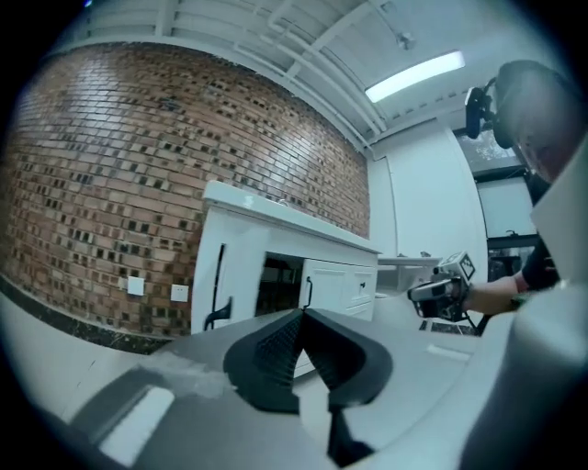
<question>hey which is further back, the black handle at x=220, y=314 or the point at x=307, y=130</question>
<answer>the point at x=307, y=130</answer>
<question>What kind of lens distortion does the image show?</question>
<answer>Fisheye, with dark rounded corners</answer>
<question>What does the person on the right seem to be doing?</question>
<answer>Operating a hand-held device</answer>
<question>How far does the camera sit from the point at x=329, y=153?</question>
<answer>1.42 m</answer>
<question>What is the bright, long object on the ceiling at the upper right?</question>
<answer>A ceiling light</answer>
